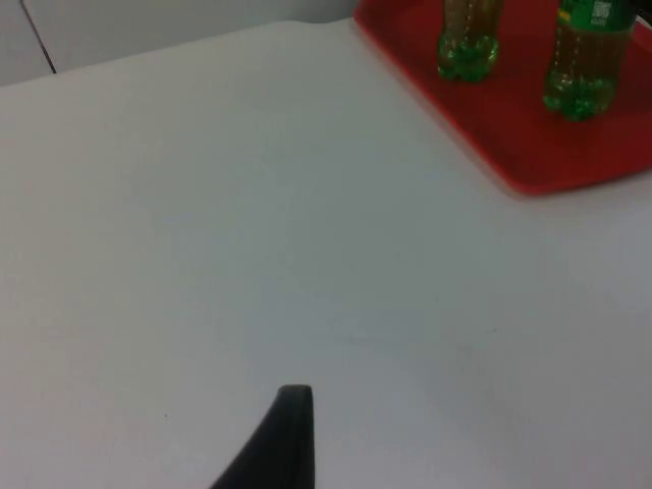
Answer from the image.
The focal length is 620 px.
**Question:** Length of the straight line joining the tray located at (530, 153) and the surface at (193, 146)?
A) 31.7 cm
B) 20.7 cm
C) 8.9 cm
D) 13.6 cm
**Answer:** A

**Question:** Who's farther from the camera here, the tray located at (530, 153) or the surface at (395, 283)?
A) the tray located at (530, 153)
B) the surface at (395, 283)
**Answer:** A

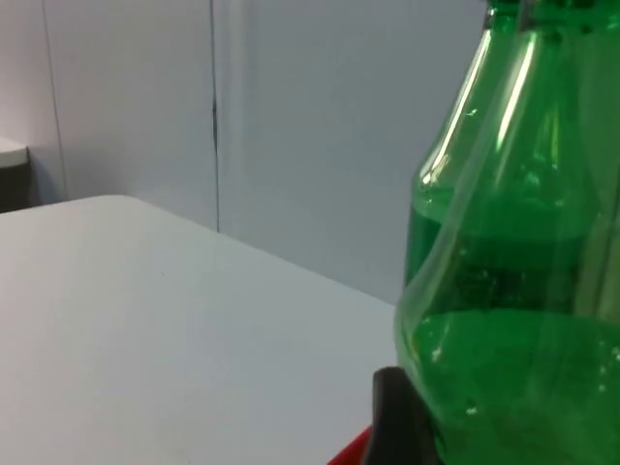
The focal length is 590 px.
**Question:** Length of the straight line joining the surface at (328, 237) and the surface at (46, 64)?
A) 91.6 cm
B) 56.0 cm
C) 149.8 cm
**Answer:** B

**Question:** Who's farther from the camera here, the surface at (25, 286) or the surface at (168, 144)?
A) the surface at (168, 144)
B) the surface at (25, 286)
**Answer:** A

